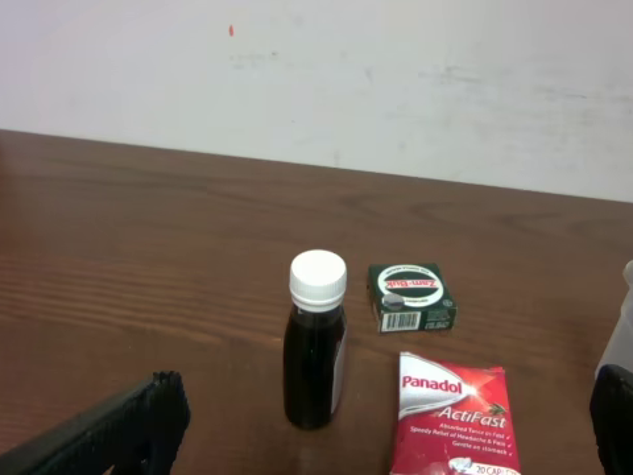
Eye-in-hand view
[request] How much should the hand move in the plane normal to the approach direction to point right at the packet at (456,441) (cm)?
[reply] Adjust 4 centimetres right and 13 centimetres down.
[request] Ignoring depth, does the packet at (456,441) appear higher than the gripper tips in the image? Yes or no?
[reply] No.
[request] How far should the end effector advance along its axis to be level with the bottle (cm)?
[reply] Looks like 11 centimetres.
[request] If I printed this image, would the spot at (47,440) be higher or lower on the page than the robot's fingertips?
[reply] In the image, the spot at (47,440) appears lower than the robot's fingertips.
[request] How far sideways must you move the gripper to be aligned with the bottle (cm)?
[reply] I'd say 3 centimetres left.
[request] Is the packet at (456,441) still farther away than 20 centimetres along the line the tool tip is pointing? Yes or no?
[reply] No
